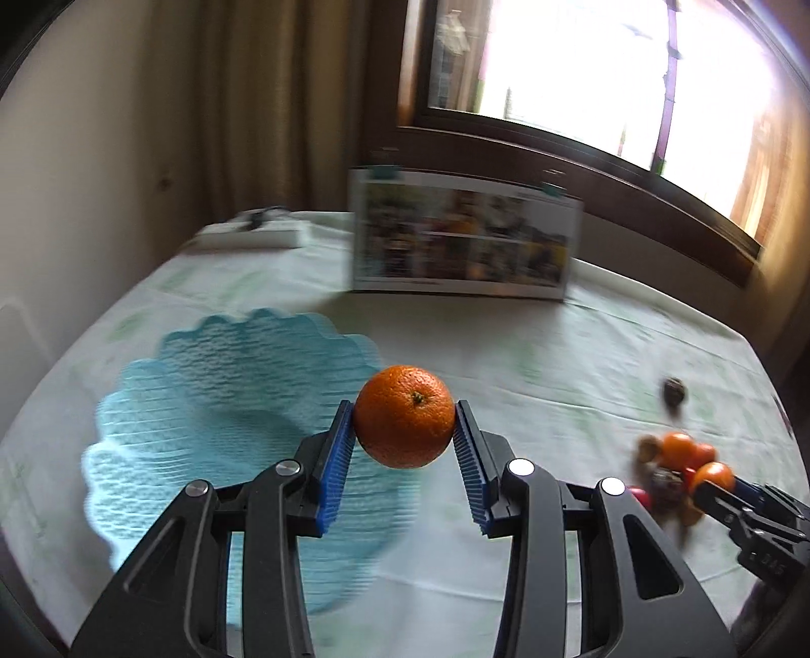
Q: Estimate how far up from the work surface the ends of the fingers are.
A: 0.09 m
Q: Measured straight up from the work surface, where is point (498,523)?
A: 0.13 m
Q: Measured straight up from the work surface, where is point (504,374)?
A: 0.00 m
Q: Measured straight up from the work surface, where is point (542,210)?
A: 0.11 m
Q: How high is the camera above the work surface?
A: 0.20 m
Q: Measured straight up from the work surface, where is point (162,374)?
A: 0.04 m
